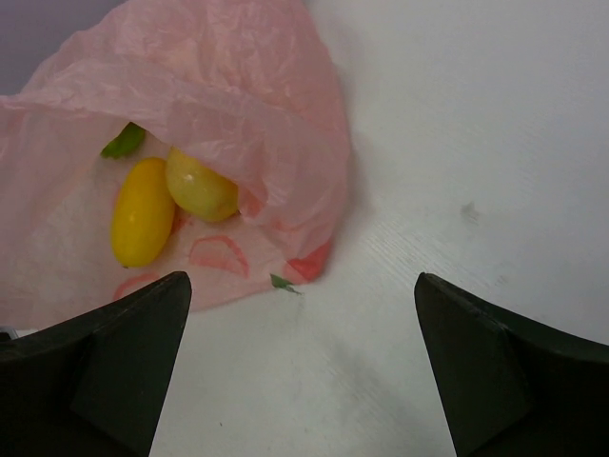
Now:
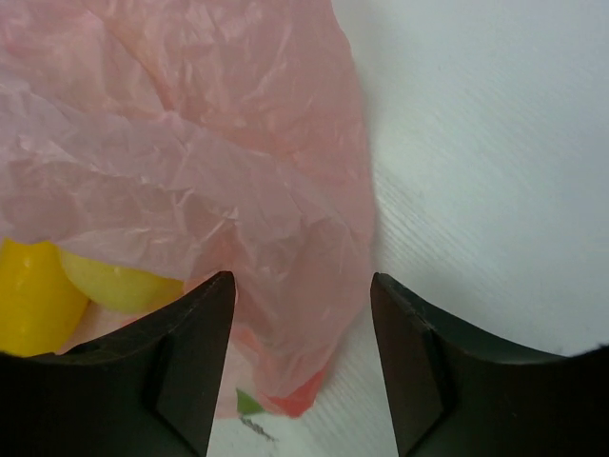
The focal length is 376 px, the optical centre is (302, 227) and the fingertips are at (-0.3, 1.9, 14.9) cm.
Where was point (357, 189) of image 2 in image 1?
[338, 133]
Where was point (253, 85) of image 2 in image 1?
[276, 69]
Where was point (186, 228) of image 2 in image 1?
[241, 138]
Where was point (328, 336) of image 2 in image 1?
[327, 215]
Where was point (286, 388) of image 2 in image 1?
[304, 251]
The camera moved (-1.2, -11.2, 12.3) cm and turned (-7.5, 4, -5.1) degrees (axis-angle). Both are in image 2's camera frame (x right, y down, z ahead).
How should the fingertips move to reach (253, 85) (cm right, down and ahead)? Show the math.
Match in image 1: (276, 69)
Lens distortion: small
Without the rotation = (276, 69) rotated by (7.5, -4, 5.1) degrees = (264, 3)
Shift in y = 3 − 85 = -82 px
Pixels from centre = 3 − 227 = -224 px
Depth = (focal length × move down − pixels from centre × move ahead) ÷ shift = (376 × (-11.2) − (-224) × 12.3) ÷ (-82) = (-4211.2 − (-2755.2)) ÷ (-82) = -1456 ÷ (-82) = 17.8 cm
Right of the camera = (x − centre x) × depth ÷ focal length = (253 − 302) × 17.8 ÷ 376 = -2.3 cm
Down from the camera = (y − centre y) × depth ÷ focal length = (85 − 227) × 17.8 ÷ 376 = -6.7 cm
From the fingertips = (right, down, depth) − fingertips = (-2.3, -6.7, 17.8) − (-0.3, 1.9, 14.9) = (-2.0, -8.6, 2.9) cm
Would the fingertips close on that exact spot? no
